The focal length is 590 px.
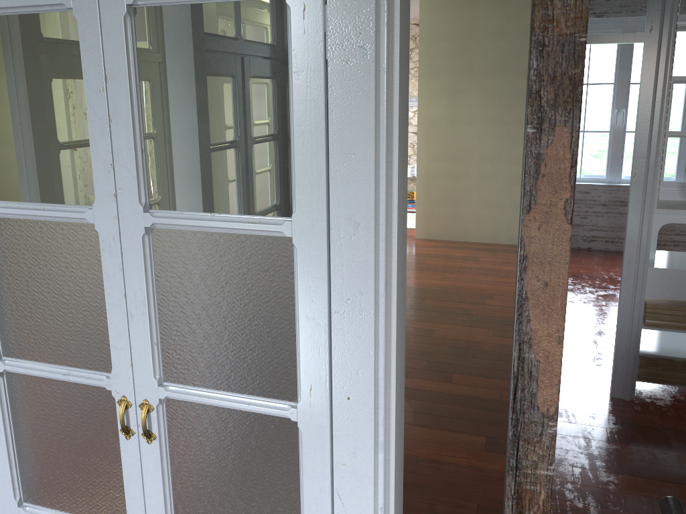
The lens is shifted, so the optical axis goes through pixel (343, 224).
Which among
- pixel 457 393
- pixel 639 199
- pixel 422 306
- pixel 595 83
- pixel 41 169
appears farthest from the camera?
pixel 595 83

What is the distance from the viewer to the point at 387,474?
1.32m

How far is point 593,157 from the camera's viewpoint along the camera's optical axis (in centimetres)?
708

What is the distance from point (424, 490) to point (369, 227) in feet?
7.01

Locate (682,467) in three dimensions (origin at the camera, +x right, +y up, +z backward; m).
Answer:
(1.72, -1.24, -3.02)

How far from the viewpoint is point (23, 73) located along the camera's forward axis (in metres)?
1.39

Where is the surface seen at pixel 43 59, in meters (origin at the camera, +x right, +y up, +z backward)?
(-0.69, 0.38, -1.36)

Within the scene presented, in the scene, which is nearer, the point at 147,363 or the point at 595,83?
the point at 147,363

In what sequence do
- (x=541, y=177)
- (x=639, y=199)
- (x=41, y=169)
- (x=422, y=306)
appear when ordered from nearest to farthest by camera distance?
(x=541, y=177)
(x=41, y=169)
(x=639, y=199)
(x=422, y=306)

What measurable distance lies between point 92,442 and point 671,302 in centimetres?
331

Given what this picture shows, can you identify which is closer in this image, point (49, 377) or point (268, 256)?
point (268, 256)

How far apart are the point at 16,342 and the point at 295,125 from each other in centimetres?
100

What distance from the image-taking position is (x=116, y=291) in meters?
1.42

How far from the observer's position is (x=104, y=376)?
4.93ft

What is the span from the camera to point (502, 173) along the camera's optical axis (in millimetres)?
7296

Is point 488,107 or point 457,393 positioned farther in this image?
point 488,107

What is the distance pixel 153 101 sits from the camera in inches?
51.2

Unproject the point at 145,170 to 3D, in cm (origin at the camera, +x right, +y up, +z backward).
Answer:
(-45, 12, -134)

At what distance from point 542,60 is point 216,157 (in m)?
0.74

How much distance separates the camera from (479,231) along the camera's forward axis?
24.7 feet

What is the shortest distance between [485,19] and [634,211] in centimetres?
424

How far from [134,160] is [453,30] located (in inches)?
254

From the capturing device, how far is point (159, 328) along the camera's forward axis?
1.42 m
